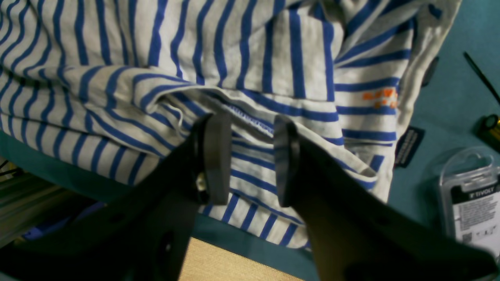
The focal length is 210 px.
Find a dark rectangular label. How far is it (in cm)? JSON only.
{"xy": [408, 146], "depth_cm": 16.4}
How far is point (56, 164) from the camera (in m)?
0.194
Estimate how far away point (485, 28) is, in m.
0.146
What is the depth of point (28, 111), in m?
0.174
